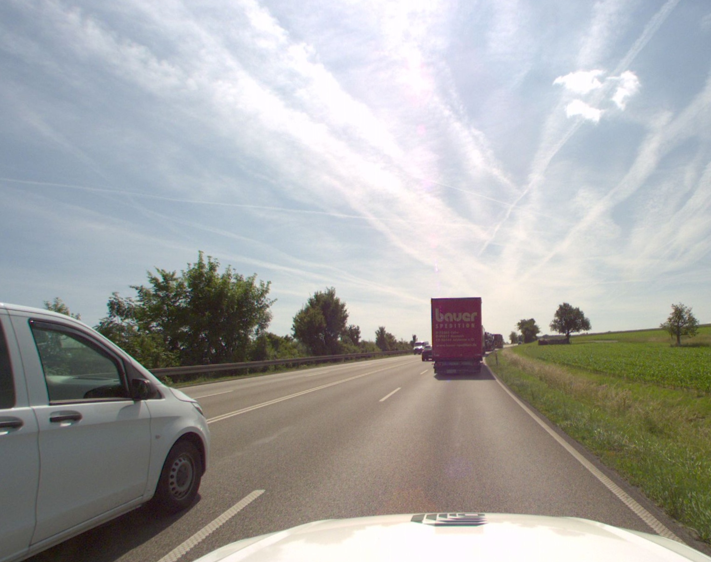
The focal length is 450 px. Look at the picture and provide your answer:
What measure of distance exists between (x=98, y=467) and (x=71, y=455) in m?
0.42

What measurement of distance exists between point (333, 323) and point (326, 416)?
39.9m

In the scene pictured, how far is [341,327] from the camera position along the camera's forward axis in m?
52.8

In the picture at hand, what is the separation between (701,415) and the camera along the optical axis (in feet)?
38.8

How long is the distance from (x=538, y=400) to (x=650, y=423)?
3508 millimetres

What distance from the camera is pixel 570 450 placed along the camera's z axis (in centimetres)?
574

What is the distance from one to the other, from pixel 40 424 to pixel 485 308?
2041cm

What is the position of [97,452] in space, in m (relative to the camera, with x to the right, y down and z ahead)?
(-1.83, 1.24, 3.58)

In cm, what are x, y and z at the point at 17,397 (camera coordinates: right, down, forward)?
(-204, 73, 319)

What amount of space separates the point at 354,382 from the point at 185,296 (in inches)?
551

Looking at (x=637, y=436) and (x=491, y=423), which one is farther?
(x=491, y=423)

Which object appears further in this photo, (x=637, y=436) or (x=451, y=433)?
(x=451, y=433)

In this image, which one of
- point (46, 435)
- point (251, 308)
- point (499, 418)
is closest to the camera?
point (46, 435)

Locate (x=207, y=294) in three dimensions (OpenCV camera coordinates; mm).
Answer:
(-8473, 914, 29288)

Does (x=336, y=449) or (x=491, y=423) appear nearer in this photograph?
(x=336, y=449)

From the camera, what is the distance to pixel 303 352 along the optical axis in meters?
43.2

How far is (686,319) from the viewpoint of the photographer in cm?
5821

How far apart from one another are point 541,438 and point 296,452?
377 cm

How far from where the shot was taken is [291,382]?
71.4ft

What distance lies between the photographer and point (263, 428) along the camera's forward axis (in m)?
9.03

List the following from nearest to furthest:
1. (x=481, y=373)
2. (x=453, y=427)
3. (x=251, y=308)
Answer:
(x=453, y=427), (x=481, y=373), (x=251, y=308)

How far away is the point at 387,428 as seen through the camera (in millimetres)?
8130

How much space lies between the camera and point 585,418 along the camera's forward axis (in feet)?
24.5
